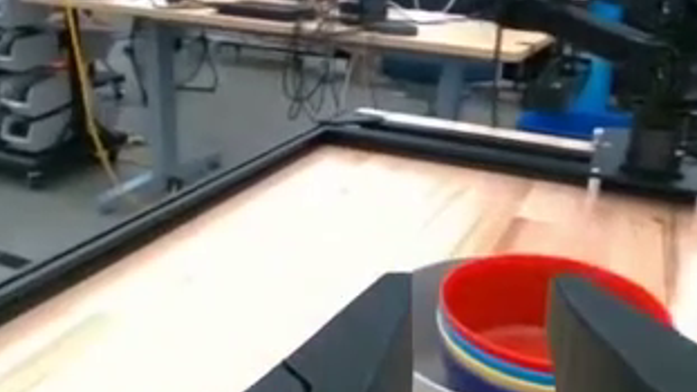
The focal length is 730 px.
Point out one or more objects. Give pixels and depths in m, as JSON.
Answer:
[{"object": "red bowl", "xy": [530, 299], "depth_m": 0.404}]

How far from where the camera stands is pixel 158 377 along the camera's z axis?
0.425 m

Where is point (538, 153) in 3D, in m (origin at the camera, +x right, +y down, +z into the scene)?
(0.218, -0.048, 0.811)

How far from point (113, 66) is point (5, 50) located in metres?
0.704

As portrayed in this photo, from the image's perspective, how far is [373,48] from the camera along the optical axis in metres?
2.200

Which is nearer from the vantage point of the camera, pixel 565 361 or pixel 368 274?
pixel 565 361

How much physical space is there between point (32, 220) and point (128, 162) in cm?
66.6

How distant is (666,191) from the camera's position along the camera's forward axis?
70.7 centimetres

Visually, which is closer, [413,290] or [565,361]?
[565,361]

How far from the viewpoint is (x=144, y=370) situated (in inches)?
16.93

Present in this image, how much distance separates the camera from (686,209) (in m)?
0.697

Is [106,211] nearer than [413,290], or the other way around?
[413,290]

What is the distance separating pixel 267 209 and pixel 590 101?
2.370 meters

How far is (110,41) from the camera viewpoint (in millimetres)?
3360

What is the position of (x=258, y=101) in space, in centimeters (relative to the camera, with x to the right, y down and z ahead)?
(-51.3, -55.1, 431.4)

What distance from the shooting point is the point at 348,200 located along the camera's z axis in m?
0.691

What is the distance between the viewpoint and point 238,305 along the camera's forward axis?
0.504 m

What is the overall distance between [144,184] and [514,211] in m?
2.624
